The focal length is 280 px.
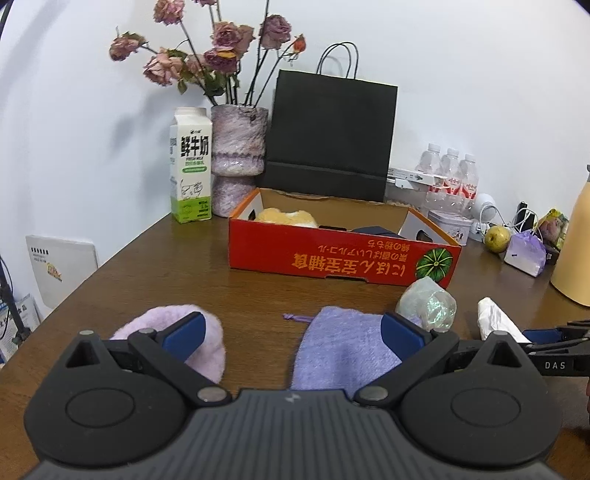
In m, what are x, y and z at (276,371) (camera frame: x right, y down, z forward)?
(-0.014, 0.103, 0.211)

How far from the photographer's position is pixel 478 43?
49.4cm

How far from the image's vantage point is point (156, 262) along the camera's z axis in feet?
1.186

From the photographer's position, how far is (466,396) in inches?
1.99

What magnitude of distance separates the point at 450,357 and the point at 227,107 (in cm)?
53.9

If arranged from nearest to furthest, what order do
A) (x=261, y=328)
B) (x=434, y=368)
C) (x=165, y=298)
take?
(x=434, y=368) → (x=261, y=328) → (x=165, y=298)

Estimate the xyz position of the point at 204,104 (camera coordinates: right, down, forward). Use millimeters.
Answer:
(-220, -348, 591)

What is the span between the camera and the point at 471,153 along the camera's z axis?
2.052 ft

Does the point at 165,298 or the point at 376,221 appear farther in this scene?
the point at 376,221

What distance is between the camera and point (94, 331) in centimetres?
21.3

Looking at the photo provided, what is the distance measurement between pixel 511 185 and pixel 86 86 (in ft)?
4.391

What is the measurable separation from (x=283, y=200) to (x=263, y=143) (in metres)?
0.130

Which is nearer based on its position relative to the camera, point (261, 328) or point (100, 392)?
point (100, 392)

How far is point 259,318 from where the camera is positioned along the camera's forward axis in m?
0.276

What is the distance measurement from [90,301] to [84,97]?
2.299 feet

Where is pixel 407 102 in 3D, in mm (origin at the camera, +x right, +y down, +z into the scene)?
(288, -363, 586)

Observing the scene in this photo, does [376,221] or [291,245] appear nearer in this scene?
[291,245]

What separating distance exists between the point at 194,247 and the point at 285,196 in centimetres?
21.8

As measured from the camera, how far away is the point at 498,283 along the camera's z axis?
398 millimetres

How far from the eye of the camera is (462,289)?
0.370 m

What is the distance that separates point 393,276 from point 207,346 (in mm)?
275

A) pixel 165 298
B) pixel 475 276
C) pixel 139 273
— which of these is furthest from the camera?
pixel 475 276

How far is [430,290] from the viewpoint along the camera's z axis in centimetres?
24.5
